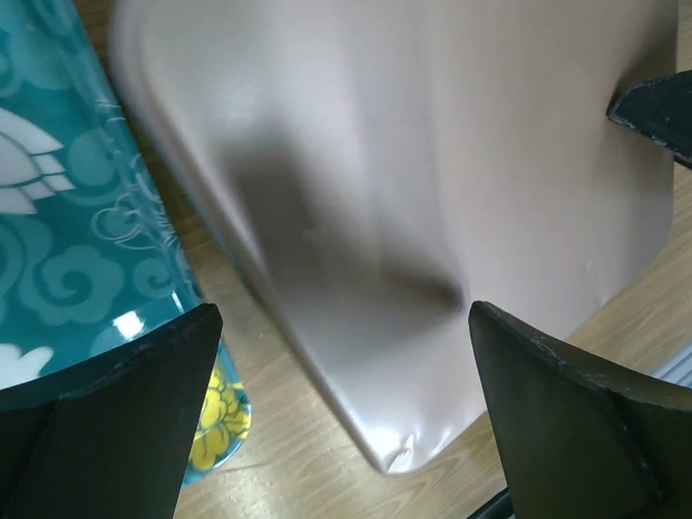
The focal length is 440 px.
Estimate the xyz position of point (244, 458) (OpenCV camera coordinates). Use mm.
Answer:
(-49, 97, 210)

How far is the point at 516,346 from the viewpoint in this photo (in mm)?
108

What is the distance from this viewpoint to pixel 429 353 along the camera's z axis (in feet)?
0.478

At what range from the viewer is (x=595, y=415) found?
74mm

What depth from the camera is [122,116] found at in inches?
5.00

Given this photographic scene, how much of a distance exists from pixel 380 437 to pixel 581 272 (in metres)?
0.105

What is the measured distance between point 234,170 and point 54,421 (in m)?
0.060

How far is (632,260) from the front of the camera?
19.2cm

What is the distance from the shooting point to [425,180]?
0.125 meters

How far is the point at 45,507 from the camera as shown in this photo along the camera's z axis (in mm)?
68

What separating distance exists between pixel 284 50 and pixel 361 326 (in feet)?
0.251

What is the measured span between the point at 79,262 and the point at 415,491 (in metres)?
0.252

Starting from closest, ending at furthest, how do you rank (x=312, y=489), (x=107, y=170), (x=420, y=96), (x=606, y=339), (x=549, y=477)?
(x=549, y=477) → (x=420, y=96) → (x=107, y=170) → (x=312, y=489) → (x=606, y=339)

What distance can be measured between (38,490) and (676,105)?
0.192 meters

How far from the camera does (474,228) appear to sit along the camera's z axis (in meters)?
0.139

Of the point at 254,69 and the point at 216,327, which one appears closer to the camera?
the point at 254,69

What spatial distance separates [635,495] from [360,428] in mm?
88

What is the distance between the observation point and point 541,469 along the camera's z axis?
3.76 inches

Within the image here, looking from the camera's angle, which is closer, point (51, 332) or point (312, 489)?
point (51, 332)

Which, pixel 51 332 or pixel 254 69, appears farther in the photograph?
pixel 51 332

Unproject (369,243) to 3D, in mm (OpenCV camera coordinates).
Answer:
(7, -5, 122)

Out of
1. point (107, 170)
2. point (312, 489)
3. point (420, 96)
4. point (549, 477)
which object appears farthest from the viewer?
point (312, 489)

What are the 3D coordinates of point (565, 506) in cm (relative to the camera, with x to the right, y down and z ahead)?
(4.4, 4.9, 8.5)
